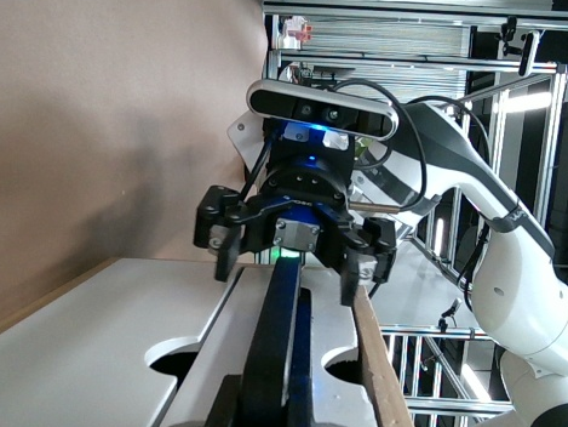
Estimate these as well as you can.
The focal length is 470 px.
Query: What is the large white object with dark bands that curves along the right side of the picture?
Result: It is a robot arm.
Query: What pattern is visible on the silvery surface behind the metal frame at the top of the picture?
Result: It has a pattern of narrow parallel horizontal lines.
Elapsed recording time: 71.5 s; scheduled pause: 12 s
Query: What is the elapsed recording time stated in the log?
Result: 71.5 s
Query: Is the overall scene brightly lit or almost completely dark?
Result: Brightly lit
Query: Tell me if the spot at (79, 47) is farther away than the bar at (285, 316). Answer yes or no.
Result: yes
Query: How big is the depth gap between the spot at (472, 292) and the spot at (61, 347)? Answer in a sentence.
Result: With the spot at (61, 347) set to zero depth, the spot at (472, 292) sits at 34.3 centimetres.
